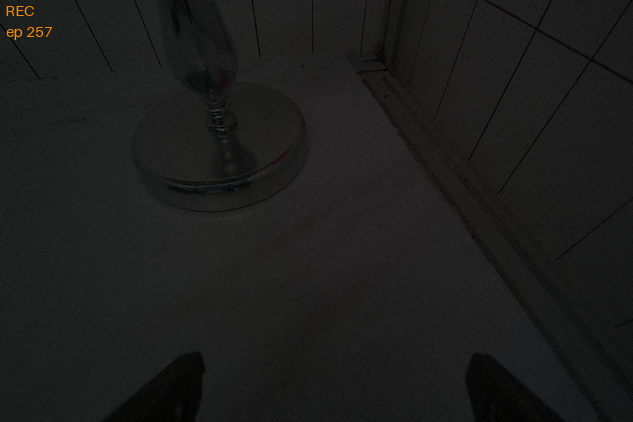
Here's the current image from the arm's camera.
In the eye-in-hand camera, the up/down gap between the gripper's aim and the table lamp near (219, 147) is 3.0 cm up.
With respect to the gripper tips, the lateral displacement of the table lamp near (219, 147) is 10.1 cm to the left.
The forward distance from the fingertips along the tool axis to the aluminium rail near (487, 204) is 15.7 cm.
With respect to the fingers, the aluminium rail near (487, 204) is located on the right.
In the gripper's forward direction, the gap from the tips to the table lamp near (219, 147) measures 16.4 cm.
